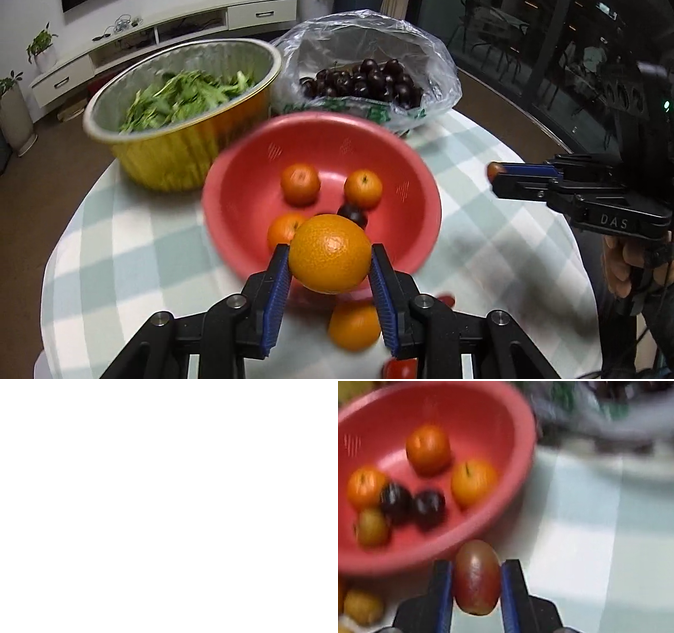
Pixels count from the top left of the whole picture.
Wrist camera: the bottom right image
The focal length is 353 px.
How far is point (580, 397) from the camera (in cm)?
23.4
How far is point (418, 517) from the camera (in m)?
0.251
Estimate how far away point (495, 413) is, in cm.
27.4
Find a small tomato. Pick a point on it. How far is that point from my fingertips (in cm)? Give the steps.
Where the fingertips would meet: at (477, 578), depth ≈ 12.9 cm
Small tomato: at (475, 584), depth ≈ 12.0 cm
Ahead = object depth - fingertip depth = 12.0 - 12.9 = -0.9 cm
Right of the fingertips ≈ -0.1 cm
Down from the fingertips ≈ 0.0 cm
Distance = √(ahead² + right² + down²) = √((-0.9)² + (-0.1)² + 0.0²) = 0.9 cm
